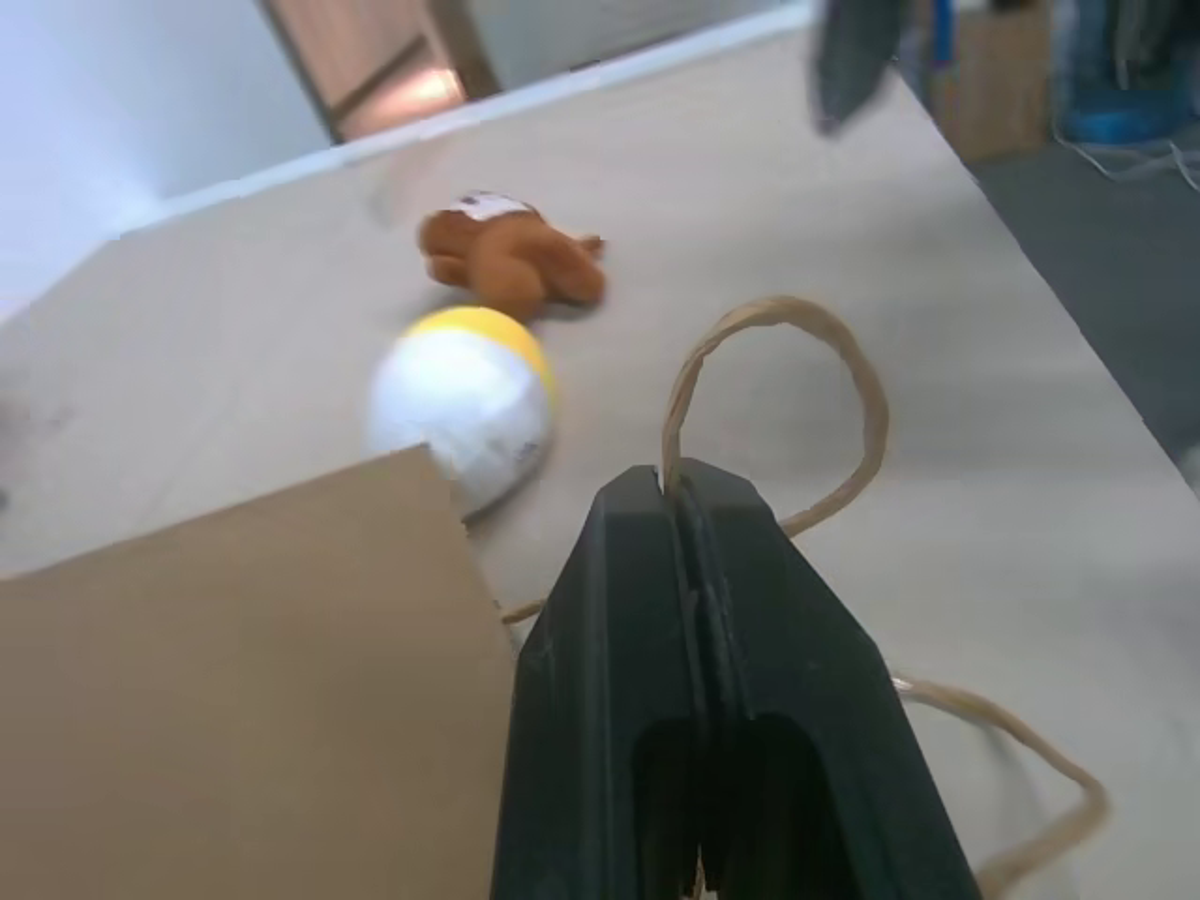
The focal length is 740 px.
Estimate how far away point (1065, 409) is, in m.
0.207
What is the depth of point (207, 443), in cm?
36.3
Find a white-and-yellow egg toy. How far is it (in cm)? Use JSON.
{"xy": [464, 389], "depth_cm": 24.0}
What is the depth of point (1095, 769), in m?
0.136
